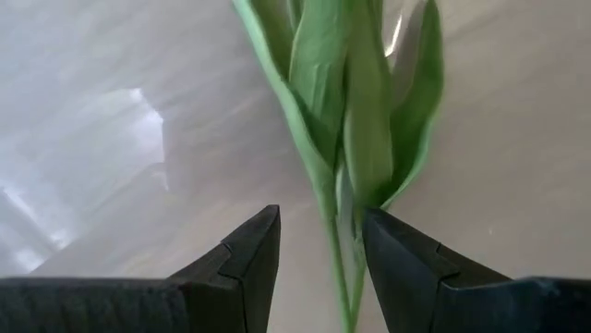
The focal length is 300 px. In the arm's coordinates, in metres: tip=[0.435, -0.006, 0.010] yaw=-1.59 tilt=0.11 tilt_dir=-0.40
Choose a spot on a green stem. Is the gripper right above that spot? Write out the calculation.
Green stem: pixel (340, 270)
Going straight down, the gripper lands at: (323, 216)
Gap right in the picture: about 0.009 m
Gap up in the picture: about -0.028 m
Picture right, in the arm's axes = (cos(yaw), sin(yaw)) = (cos(-1.59), sin(-1.59)) = (-0.019, -1.000)
Picture up, in the arm's axes = (-sin(yaw), cos(yaw)) = (1.000, -0.019)
Move = gap right * picture right + gap up * picture up = 0.009 * (-0.019, -1.000) + (-0.028) * (1.000, -0.019) = (-0.028, -0.008) m
Goal = tip + move = (0.435, -0.006) + (-0.028, -0.008) = (0.407, -0.014) m
Length of the move = sqrt((-0.028)^2 + (-0.008)^2) = 0.029 m
Lined up (within 0.02 m)? 0.029 >= 0.02, so no
